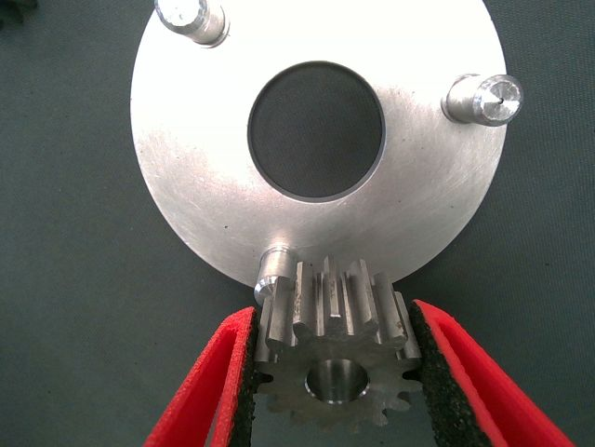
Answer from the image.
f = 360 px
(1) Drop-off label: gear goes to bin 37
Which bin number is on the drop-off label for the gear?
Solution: The gear goes to bin 37.
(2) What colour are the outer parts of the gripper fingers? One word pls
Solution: Red
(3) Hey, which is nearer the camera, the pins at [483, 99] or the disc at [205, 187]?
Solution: the pins
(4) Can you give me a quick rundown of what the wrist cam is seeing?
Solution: A gripper is holding a metal gear at the bottom of the view. Beyond it, a flat round metal plate with a central hole and three upright pins sits on a dark surface.
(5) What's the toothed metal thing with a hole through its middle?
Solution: A gear
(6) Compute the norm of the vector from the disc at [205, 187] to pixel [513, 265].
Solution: 13.1 cm
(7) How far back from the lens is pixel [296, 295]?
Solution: 8.5 cm
